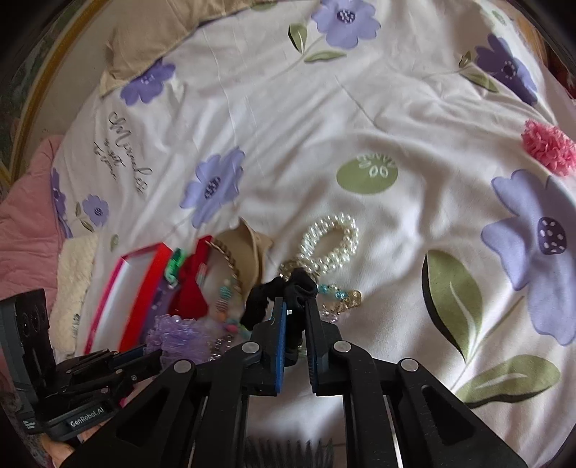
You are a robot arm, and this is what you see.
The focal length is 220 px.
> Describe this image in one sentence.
A black gripper reaches over a cluster of hair accessories and beaded jewelry on a floral bed cover.
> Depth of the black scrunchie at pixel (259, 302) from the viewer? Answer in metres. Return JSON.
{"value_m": 0.150}
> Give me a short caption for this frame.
Gripper above accessories on a bed
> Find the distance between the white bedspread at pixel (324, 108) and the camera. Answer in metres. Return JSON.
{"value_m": 0.332}
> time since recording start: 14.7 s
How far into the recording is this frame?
It is 14.7 s into the recording.
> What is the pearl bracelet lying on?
It's lying on the white floral bedspread.
